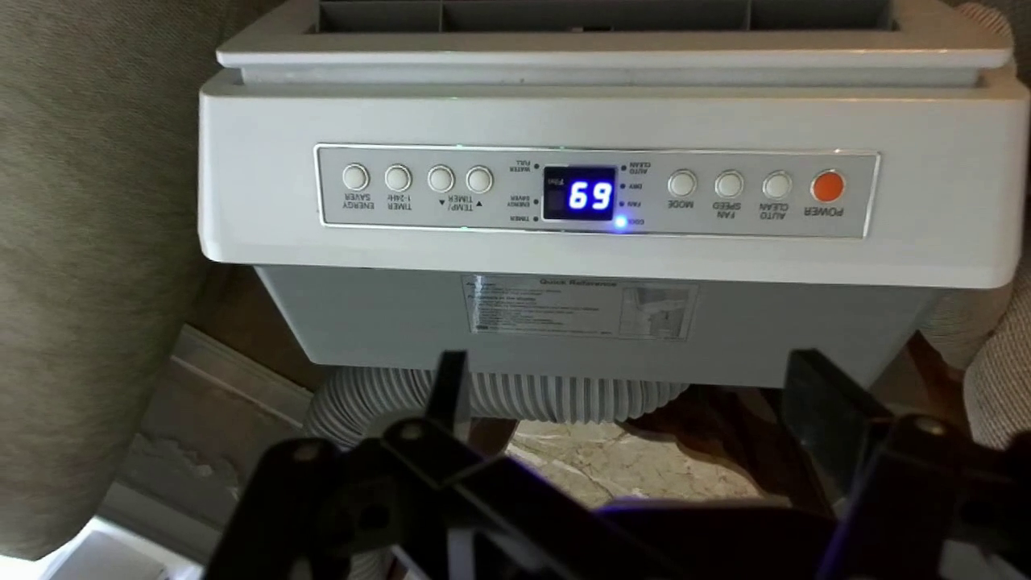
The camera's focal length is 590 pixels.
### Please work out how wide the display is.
Somewhere near 4.1 centimeters.

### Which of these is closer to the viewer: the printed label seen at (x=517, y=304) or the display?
Closer: the display

